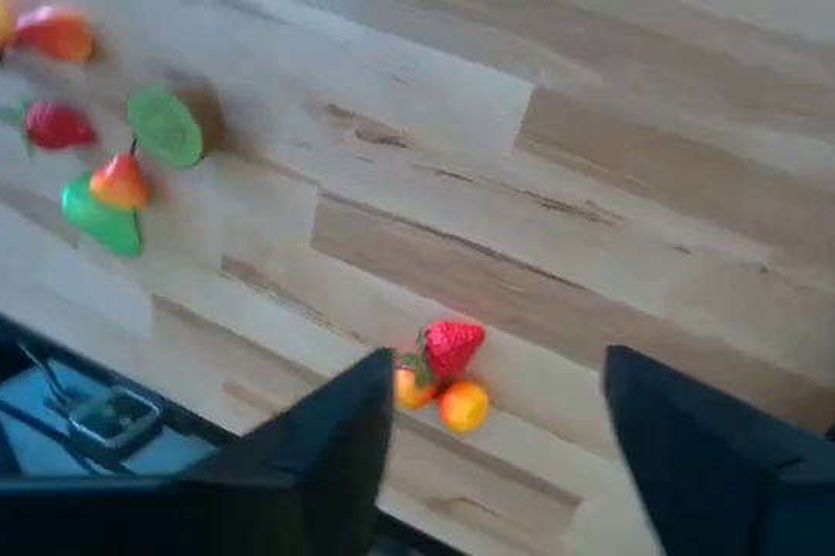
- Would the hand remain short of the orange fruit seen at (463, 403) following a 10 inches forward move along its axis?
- no
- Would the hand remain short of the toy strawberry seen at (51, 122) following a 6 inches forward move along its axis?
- yes
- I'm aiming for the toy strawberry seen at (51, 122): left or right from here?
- Relative to my fingers, the toy strawberry seen at (51, 122) is on my left.
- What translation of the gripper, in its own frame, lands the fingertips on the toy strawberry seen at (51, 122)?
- The fingertips will meet the toy strawberry seen at (51, 122) after a gripper-frame move of 10.6 inches to the left, 1.5 inches up and 9.1 inches forward.
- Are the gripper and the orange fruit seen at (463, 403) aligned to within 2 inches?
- no
